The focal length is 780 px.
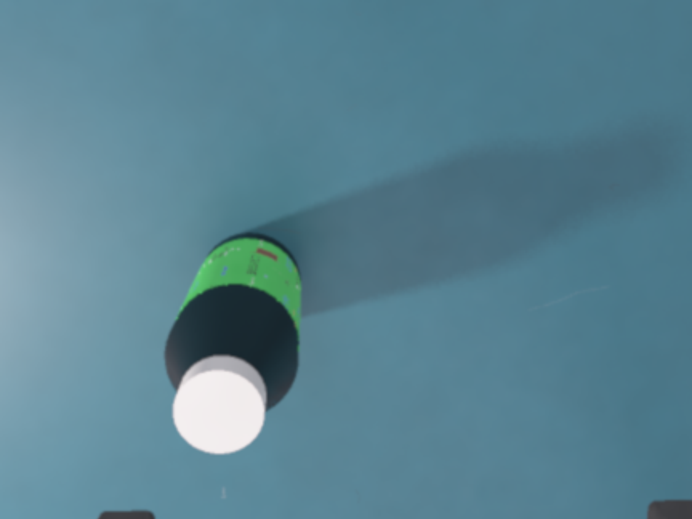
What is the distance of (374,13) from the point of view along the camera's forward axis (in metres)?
0.380

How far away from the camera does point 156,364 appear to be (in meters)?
0.420

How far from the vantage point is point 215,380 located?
256 millimetres

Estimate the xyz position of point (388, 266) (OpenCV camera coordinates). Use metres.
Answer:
(0.022, 0.004, 0.412)

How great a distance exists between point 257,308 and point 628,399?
0.807 feet

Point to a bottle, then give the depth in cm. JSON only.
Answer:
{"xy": [234, 341], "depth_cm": 27.9}

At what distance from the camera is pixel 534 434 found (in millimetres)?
441

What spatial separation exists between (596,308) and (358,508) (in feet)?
0.575

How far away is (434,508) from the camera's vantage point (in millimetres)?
450

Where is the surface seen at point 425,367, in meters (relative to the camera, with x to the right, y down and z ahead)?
(0.043, 0.059, 0.427)

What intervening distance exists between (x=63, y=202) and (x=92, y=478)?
0.512ft

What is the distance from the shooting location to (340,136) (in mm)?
394

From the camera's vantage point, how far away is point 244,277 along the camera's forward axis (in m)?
0.322

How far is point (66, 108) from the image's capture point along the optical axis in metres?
0.384
